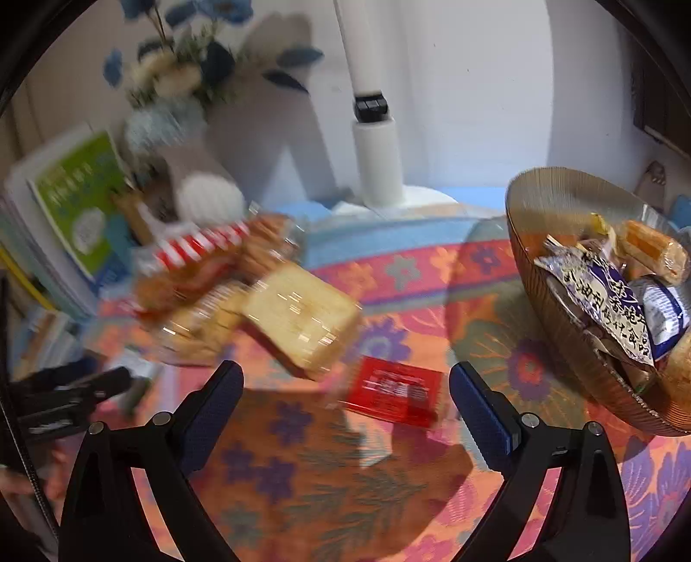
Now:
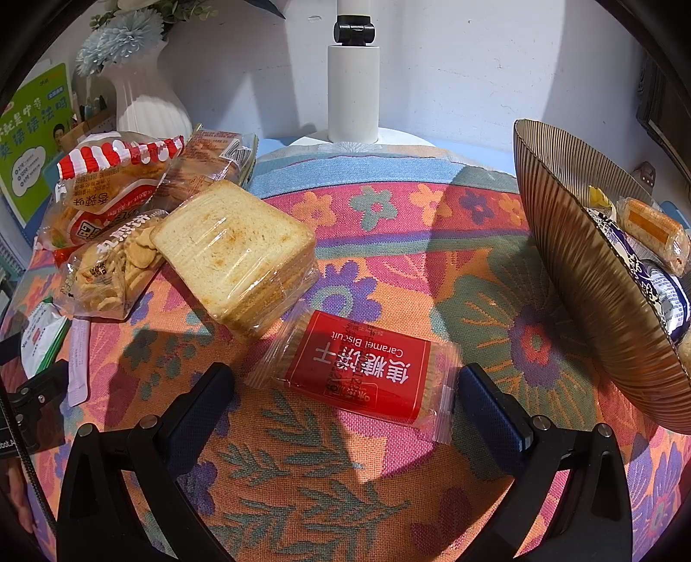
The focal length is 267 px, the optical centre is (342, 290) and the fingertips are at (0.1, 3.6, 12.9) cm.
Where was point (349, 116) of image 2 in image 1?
[378, 185]
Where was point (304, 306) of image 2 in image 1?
[356, 352]
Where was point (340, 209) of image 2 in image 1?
[377, 275]
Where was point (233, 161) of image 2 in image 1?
[291, 242]
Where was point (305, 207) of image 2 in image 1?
[351, 275]
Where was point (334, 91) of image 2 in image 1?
[364, 165]
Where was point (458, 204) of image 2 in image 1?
[469, 260]
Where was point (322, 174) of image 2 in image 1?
[361, 246]
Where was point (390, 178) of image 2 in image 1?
[415, 245]
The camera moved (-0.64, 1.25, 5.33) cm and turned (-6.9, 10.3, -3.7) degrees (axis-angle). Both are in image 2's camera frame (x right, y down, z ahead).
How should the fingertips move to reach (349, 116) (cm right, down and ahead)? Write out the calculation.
In image 1: (378, 185)
Lens distortion: too large to triangulate
Depth by eye ≈ 19.8 cm
Right of the camera ≈ 0.7 cm
Down from the camera ≈ -15.2 cm
From the fingertips = (right, down, depth) − fingertips = (0.7, -15.2, 19.8) − (0.1, 3.6, 12.9) = (0.6, -18.8, 6.9) cm
Between the fingers? no
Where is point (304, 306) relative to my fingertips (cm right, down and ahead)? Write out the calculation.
In image 1: (356, 352)
Lens distortion: too large to triangulate
Depth by eye ≈ 12.5 cm
Right of the camera = (x − centre x) × depth ÷ focal length = (304 − 342) × 12.5 ÷ 267 = -1.8 cm
Down from the camera = (y − centre y) × depth ÷ focal length = (306 − 290) × 12.5 ÷ 267 = 0.7 cm
From the fingertips = (right, down, depth) − fingertips = (-1.8, 0.7, 12.5) − (0.1, 3.6, 12.9) = (-1.9, -2.9, -0.4) cm
Between the fingers? no
